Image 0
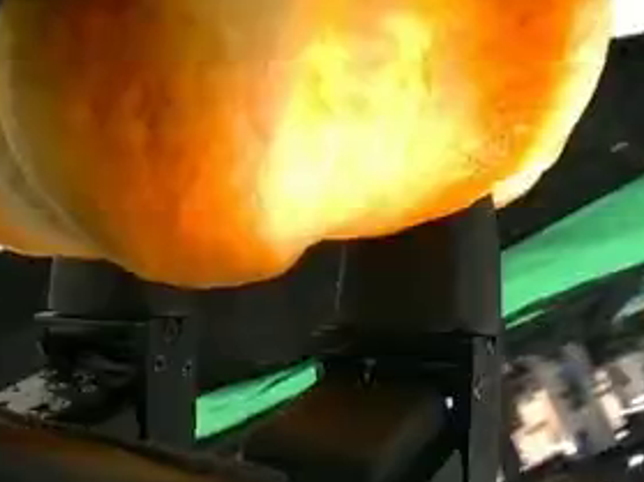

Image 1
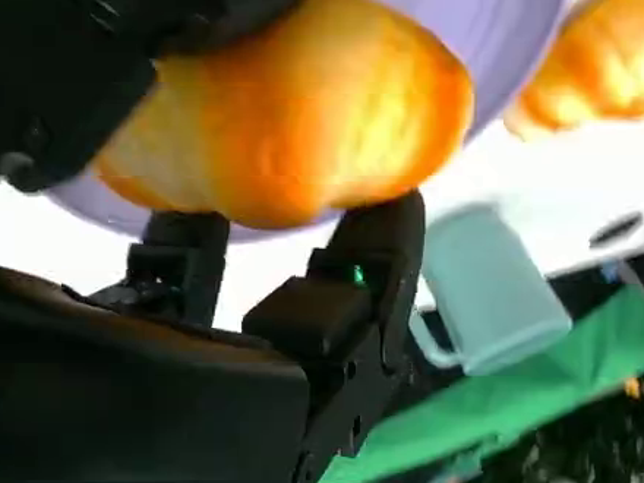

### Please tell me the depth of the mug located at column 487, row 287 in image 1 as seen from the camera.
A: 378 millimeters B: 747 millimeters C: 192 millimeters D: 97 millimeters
A

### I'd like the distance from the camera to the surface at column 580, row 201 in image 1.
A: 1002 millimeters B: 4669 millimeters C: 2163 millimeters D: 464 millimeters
D

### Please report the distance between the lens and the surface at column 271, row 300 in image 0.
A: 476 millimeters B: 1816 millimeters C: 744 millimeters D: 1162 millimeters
C

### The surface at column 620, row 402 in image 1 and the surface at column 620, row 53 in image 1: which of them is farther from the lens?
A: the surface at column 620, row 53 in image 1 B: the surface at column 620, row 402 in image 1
B

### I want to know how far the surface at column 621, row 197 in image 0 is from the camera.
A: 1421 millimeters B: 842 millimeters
B

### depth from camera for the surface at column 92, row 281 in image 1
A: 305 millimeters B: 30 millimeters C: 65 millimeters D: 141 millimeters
A

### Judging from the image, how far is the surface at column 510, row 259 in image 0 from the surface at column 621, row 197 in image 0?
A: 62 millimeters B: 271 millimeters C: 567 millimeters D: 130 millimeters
D

